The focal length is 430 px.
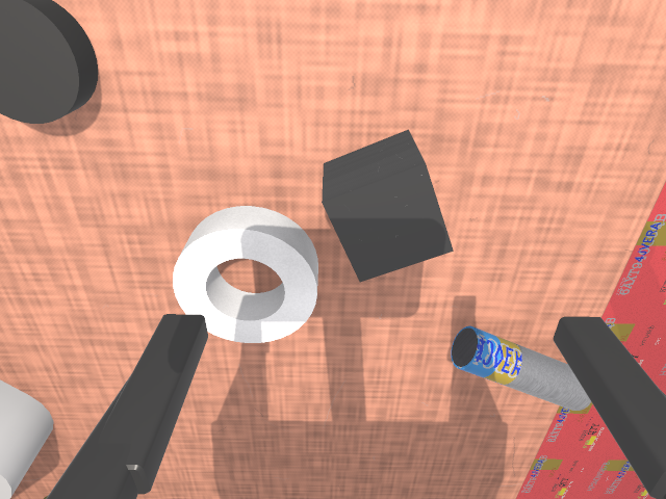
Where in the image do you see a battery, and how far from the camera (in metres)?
[517,368], 0.200 metres

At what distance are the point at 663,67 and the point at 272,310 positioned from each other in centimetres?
16.9

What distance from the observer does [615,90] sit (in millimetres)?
153

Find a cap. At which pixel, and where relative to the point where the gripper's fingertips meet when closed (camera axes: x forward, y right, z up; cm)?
(43,61), offset (3.8, -10.1, 7.6)

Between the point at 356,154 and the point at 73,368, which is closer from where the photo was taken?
the point at 356,154

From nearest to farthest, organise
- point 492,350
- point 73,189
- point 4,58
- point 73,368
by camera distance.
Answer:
1. point 4,58
2. point 73,189
3. point 492,350
4. point 73,368

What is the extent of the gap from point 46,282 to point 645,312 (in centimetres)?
168.3

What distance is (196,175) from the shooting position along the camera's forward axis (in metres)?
0.169

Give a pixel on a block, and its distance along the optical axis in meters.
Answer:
[384, 207], 0.139 meters

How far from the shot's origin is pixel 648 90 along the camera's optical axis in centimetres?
15.3

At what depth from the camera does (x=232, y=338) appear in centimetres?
19.0

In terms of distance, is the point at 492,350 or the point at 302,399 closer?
the point at 492,350

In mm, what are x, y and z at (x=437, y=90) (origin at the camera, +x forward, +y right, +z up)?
(152, 37, 56)

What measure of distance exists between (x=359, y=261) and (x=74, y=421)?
211mm

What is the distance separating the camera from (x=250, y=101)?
0.154m

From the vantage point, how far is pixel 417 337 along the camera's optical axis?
8.49 inches

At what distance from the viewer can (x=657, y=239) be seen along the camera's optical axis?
126.2cm

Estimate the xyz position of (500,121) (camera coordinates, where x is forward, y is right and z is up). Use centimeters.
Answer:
(15.8, 6.1, 4.7)

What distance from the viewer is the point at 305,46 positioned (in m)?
0.145

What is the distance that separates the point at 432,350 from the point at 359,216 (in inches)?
4.34
